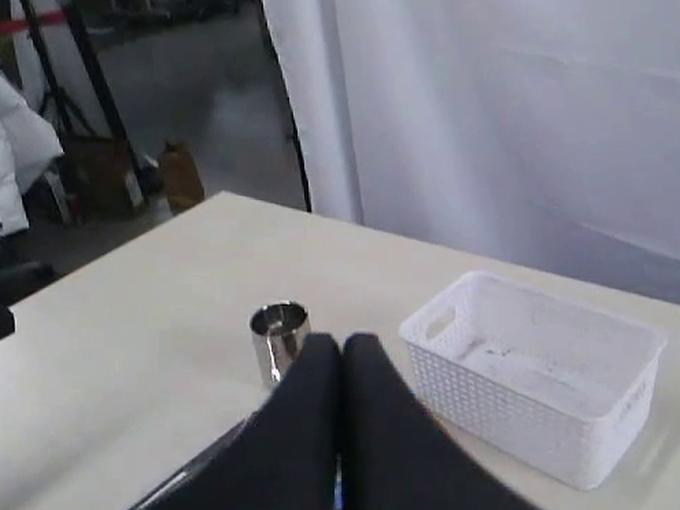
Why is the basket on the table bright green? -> The basket on the table is actually white, not green.
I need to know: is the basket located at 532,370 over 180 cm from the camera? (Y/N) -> N
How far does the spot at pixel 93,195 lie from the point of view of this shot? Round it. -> That's 353 cm.
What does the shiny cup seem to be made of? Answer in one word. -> Metal
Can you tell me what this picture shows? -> A dark gripper reaches over a pale table holding a shiny cylindrical cup and a white basket, with a white curtain and a dim cluttered area behind.
